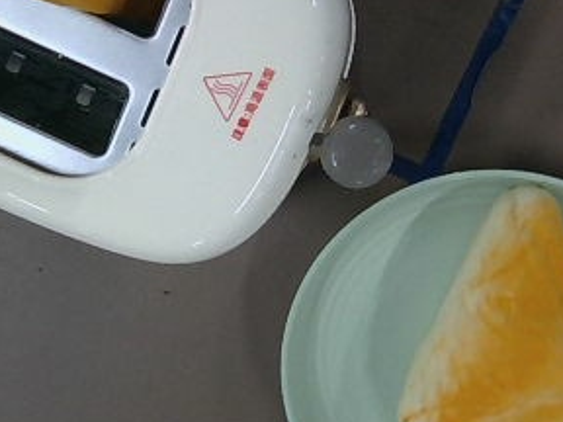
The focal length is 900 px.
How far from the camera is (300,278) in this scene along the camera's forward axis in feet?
1.488

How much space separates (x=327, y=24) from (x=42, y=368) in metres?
0.277

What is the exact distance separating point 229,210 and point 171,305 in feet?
0.594

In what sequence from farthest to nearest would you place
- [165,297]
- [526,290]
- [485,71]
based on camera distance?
[165,297] → [485,71] → [526,290]

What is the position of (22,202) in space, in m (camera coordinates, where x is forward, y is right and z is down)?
(0.297, -0.086, -0.003)

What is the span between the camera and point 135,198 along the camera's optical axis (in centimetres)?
29.2

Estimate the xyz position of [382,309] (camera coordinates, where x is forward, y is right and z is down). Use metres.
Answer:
(0.448, 0.049, 0.049)

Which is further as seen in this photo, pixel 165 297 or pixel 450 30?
pixel 165 297

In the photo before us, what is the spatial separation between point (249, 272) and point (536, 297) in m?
0.139

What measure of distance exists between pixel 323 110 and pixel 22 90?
4.22 inches

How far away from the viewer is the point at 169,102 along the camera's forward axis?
0.286 metres

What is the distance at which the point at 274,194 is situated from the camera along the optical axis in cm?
29.5

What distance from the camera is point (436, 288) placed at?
17.46 inches

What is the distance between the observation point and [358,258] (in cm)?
43.9

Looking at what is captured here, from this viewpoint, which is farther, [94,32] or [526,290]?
[526,290]

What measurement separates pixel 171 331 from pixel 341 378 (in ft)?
0.294

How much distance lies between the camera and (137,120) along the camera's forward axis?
0.956 feet

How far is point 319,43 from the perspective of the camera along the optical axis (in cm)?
28.1

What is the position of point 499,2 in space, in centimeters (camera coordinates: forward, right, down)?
(42.2, 10.1, -9.7)

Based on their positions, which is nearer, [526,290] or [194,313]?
[526,290]

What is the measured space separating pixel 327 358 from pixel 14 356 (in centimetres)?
16.5

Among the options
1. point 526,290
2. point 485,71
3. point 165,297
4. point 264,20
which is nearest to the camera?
point 264,20

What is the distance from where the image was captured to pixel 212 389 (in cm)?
46.8
